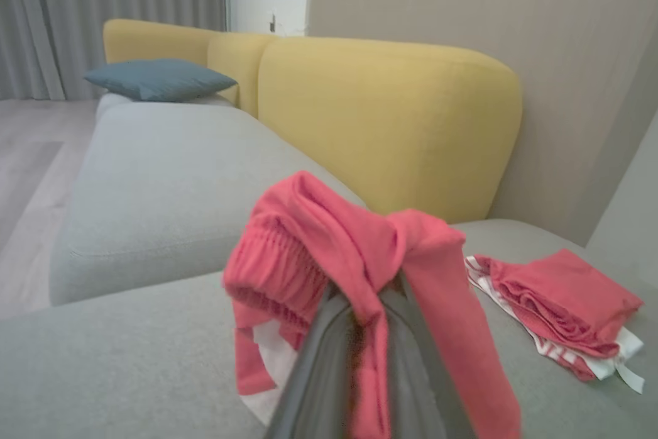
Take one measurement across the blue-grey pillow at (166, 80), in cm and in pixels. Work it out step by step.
True size ≈ 63.7 cm
Edge pixels: (87, 80), (234, 80)
Size in pixels = 234 - 87 = 147 px
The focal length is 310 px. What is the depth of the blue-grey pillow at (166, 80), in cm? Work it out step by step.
Distance = focal length × true size / size in pixels = 310 × 63.7 / 147 = 134.3 cm
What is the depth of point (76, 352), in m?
0.246
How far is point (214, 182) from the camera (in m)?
0.601
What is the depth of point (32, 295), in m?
0.728
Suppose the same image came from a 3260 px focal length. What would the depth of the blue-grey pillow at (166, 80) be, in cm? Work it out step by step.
Distance = focal length × true size / size in pixels = 3260 × 63.7 / 147 = 1412.7 cm
